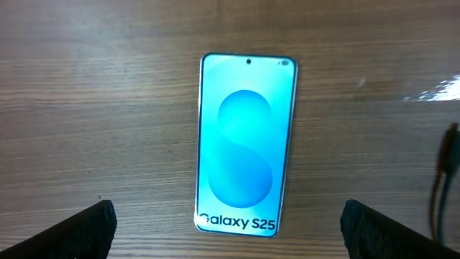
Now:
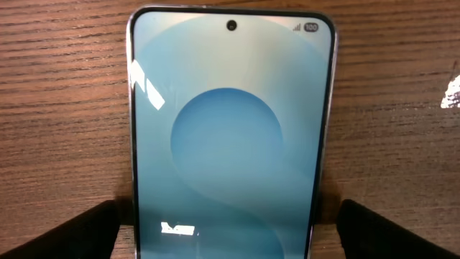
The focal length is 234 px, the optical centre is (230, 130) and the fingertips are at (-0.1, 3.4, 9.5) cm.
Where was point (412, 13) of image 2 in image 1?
[336, 55]
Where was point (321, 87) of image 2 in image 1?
[290, 90]
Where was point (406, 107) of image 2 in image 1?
[333, 101]
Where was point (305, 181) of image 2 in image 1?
[282, 135]
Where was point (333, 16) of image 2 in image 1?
[296, 56]
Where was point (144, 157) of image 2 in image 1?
[205, 122]
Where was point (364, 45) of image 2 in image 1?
[312, 70]
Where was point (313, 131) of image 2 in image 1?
[286, 110]
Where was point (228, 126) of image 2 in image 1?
[245, 108]
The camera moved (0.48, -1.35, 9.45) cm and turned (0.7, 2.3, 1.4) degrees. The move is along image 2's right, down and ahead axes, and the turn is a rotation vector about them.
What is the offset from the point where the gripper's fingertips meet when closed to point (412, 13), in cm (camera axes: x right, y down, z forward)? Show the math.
In image 1: (336, 55)
Lens distortion: small
With the camera's turn undone = (336, 55) rotated by (-0.7, -2.3, -1.4) degrees = (323, 57)
Disparity in x = 323 − 412 = -89 px
Pixels from centre = 323 − 230 = 93 px
Depth = (focal length × move right − pixels from centre × move ahead) / disparity = (234 × 0.48 − 93 × 9.45) / (-89) = (112.32 − 878.85) / (-89) = -766.53 / (-89) = 8.6 cm
Right of the camera = (x − centre x) × depth / focal length = (412 − 230) × 8.6 / 234 = 6.7 cm
Down from the camera = (y − centre y) × depth / focal length = (13 − 130) × 8.6 / 234 = -4.3 cm
Offset = (right, down, depth) − fingertips = (6.7, -4.3, 8.6) − (-0.1, 3.4, 9.5) = (6.8, -7.7, -0.9) cm
Between the fingers? no
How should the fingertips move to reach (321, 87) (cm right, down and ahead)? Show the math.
In image 1: (290, 90)
Lens distortion: small
With the camera's turn undone = (290, 90) rotated by (-0.7, -2.3, -1.4) degrees = (279, 92)
Disparity in x = 279 − 321 = -42 px
Pixels from centre = 279 − 230 = 49 px
Depth = (focal length × move right − pixels from centre × move ahead) / disparity = (234 × 0.48 − 49 × 9.45) / (-42) = (112.32 − 463.05) / (-42) = -350.73 / (-42) = 8.4 cm
Right of the camera = (x − centre x) × depth / focal length = (321 − 230) × 8.4 / 234 = 3.3 cm
Down from the camera = (y − centre y) × depth / focal length = (87 − 130) × 8.4 / 234 = -1.5 cm
Offset = (right, down, depth) − fingertips = (3.3, -1.5, 8.4) − (-0.1, 3.4, 9.5) = (3.4, -4.9, -1.1) cm
Between the fingers? no
